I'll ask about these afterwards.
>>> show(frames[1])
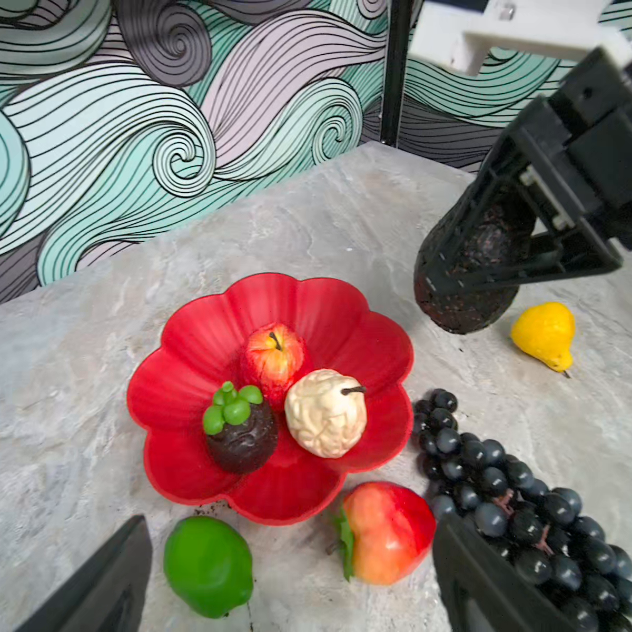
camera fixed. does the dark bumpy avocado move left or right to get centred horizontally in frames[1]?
left
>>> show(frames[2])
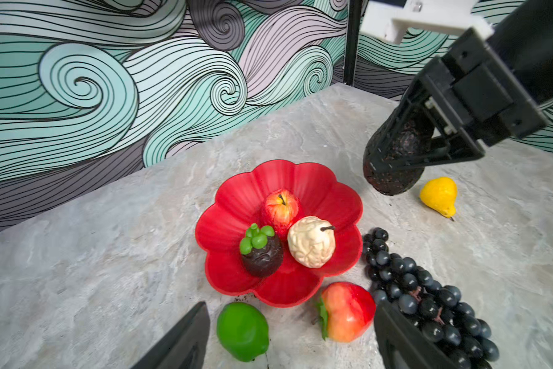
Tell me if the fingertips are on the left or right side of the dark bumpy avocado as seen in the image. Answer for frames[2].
left
